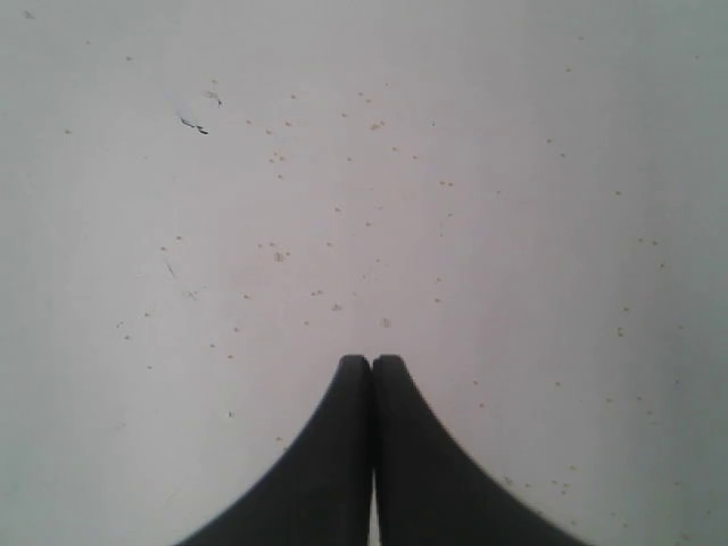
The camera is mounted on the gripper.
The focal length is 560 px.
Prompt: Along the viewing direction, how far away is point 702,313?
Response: ~27.5 cm.

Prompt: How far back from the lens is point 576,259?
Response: ~27.3 cm.

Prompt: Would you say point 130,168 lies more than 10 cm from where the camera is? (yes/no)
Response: Yes.

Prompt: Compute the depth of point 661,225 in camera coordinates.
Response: ~27.5 cm.

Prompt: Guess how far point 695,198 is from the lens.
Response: ~27.6 cm.

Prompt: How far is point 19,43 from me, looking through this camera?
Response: ~26.5 cm.

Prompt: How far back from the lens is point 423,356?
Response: ~27.1 cm.

